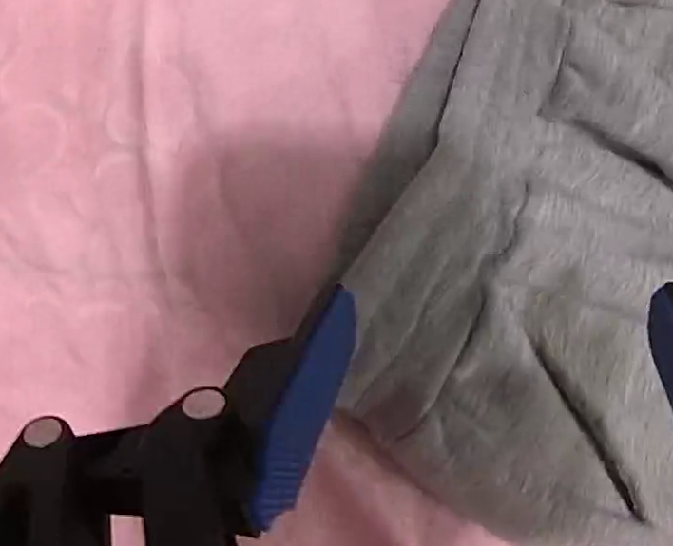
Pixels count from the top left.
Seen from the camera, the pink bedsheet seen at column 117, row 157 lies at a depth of 7 in.
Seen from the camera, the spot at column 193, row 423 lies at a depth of 3 in.
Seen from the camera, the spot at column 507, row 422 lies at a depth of 7 in.
